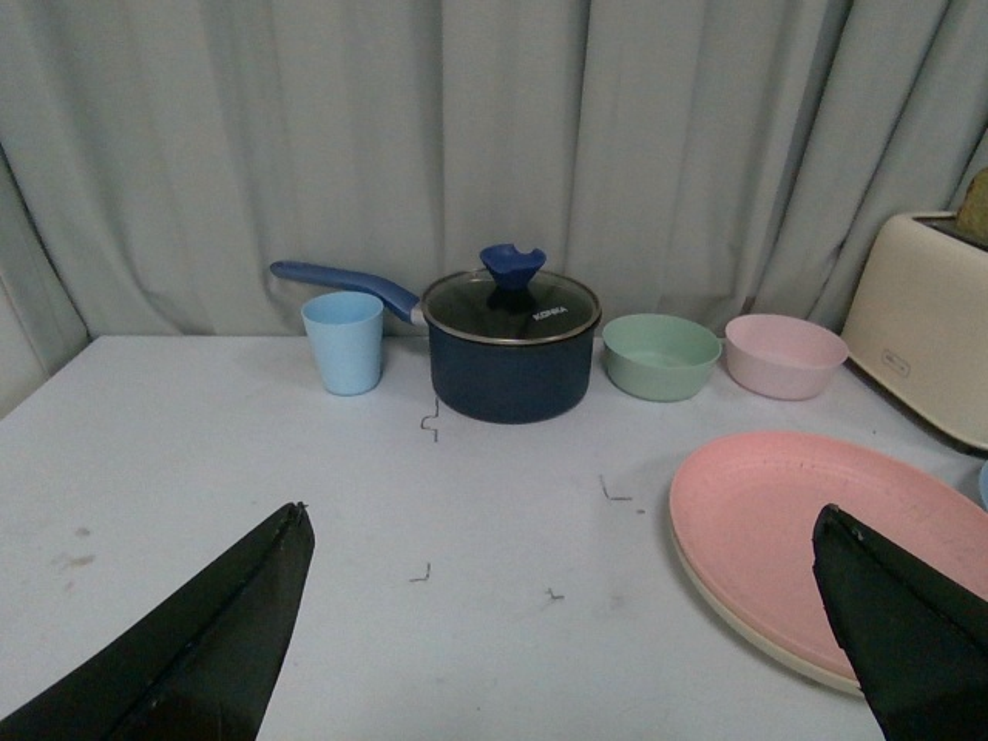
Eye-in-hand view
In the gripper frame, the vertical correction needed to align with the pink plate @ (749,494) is 24 centimetres down.
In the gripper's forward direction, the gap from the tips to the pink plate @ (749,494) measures 29 centimetres.
